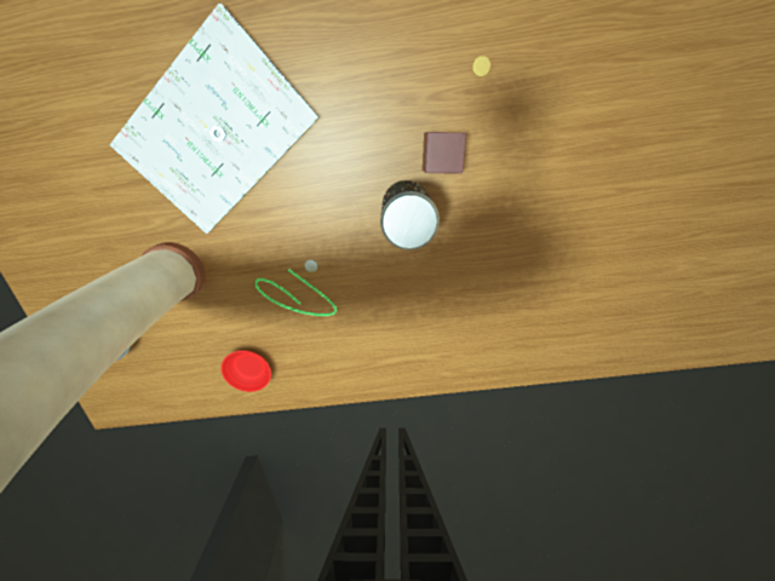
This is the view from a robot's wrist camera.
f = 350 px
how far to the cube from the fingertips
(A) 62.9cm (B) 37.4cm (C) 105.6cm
B
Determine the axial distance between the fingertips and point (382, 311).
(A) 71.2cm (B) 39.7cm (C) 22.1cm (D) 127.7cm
B
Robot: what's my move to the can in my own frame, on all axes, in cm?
1.8cm right, 1.6cm up, 28.3cm forward.
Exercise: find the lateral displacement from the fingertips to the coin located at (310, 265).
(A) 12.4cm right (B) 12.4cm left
B
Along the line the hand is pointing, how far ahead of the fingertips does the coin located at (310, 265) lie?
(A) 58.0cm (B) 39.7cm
B
